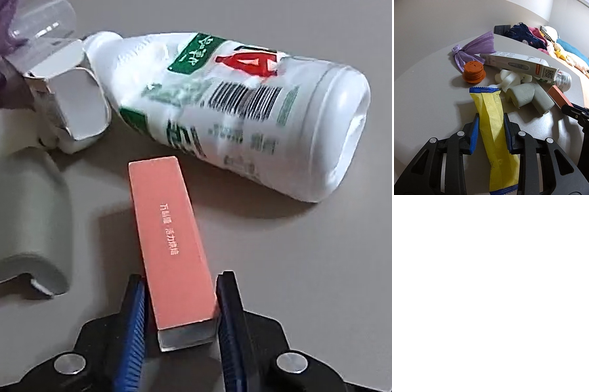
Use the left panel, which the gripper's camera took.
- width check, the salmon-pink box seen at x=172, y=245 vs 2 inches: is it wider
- nope
